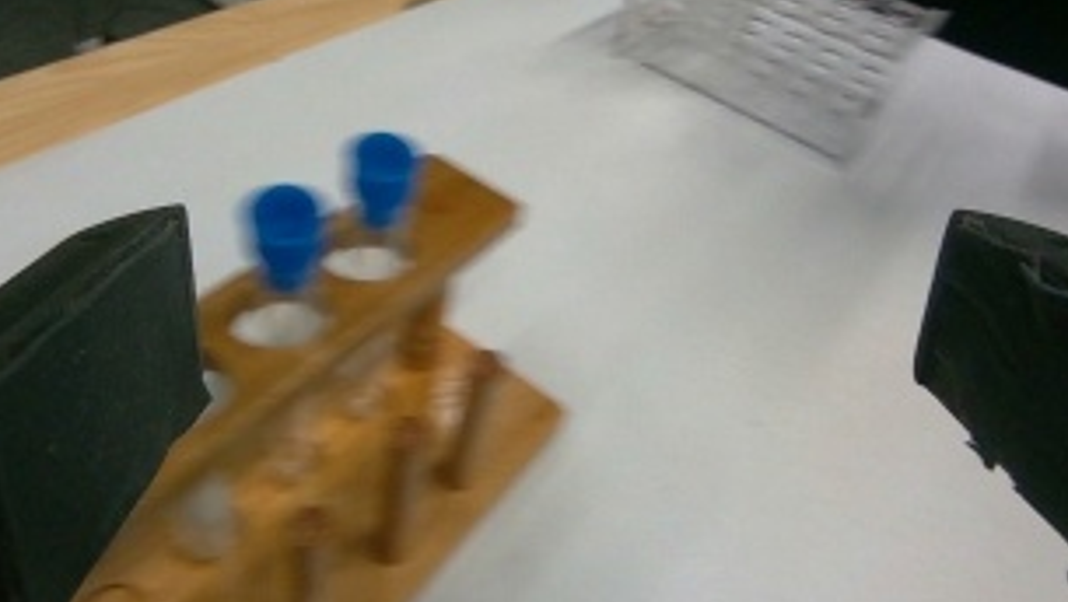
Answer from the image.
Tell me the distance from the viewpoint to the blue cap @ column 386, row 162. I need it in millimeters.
170
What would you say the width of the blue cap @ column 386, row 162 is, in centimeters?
1.3
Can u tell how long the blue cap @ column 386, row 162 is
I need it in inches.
0.8
